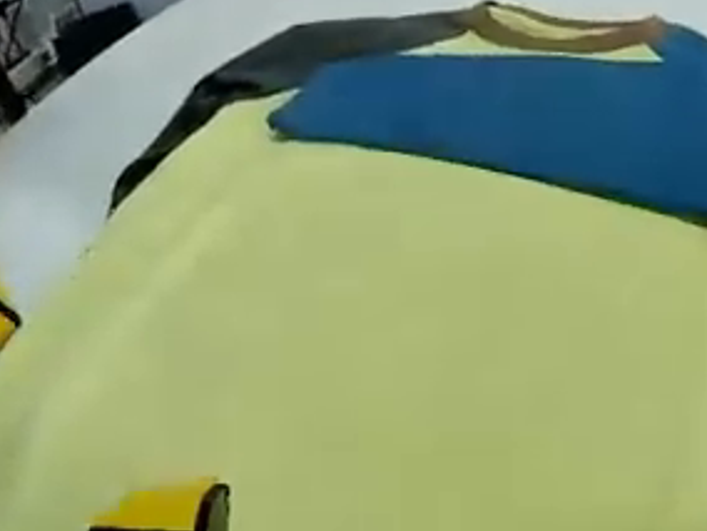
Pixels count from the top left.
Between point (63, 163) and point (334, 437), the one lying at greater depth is point (63, 163).
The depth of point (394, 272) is 199 mm.
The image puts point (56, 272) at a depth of 277 mm.
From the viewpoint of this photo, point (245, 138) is 298 mm away.
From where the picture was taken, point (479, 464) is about 140 mm away.
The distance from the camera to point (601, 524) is 116 mm.
